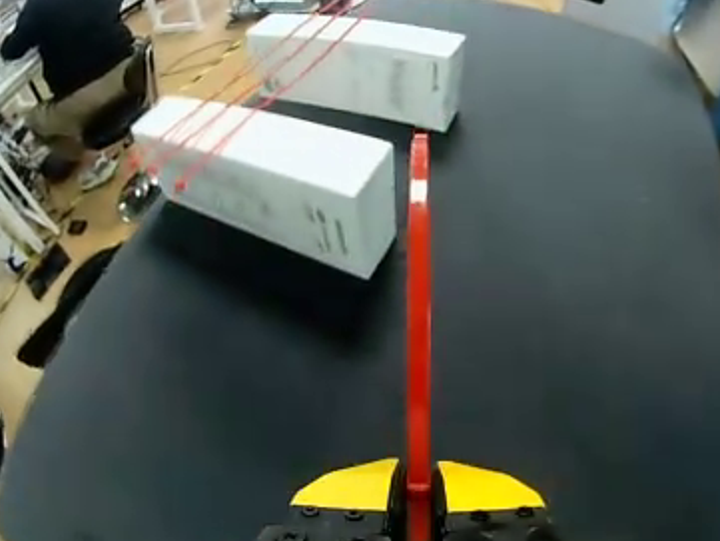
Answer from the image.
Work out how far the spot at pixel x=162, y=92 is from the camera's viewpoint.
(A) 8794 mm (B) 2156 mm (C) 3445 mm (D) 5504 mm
(B) 2156 mm
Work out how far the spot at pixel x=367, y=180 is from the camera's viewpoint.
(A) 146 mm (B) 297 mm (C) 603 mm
(B) 297 mm
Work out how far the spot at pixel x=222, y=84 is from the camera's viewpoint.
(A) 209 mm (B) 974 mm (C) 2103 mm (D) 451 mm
(C) 2103 mm
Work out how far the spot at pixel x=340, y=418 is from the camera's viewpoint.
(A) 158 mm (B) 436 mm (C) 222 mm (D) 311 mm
(D) 311 mm
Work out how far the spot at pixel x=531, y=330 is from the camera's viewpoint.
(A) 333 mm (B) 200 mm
(A) 333 mm
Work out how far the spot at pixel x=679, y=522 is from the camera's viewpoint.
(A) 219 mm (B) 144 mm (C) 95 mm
(A) 219 mm
